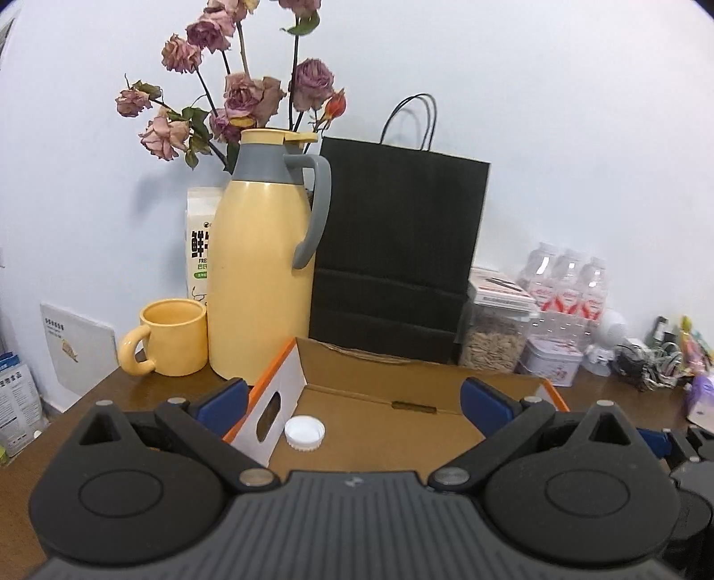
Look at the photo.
the round white cap at pixel (303, 429)_width	4 cm
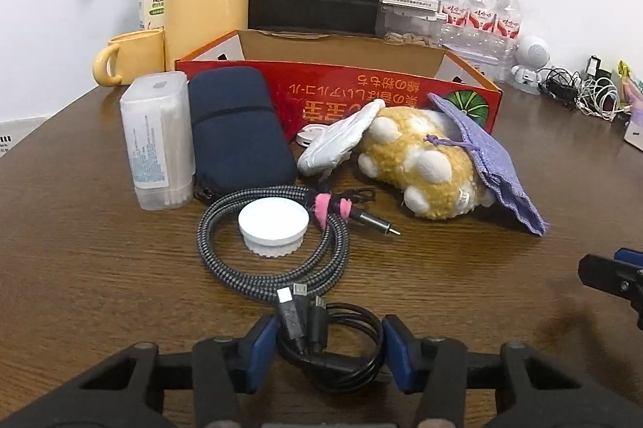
the yellow plush toy_width	10 cm
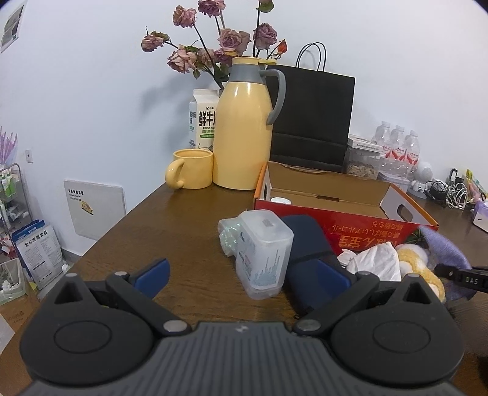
the yellow thermos jug_width	13 cm
